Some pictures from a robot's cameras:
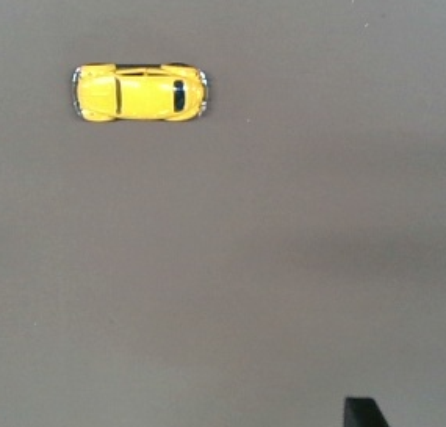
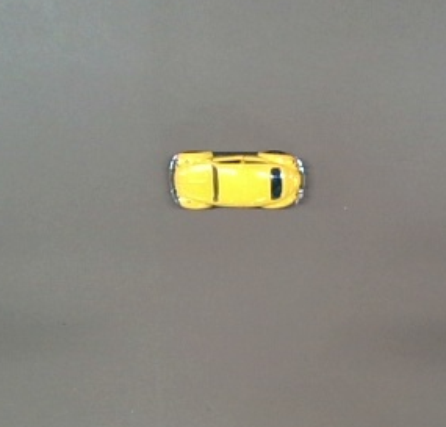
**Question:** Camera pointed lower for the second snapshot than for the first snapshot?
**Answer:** no

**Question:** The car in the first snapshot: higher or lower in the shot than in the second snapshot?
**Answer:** higher

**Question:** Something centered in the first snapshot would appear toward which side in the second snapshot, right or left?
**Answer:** right

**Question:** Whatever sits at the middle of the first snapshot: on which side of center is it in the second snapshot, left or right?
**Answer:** right

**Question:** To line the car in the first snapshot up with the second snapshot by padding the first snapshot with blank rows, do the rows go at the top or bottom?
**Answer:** top

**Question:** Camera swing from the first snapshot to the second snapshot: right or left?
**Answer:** left

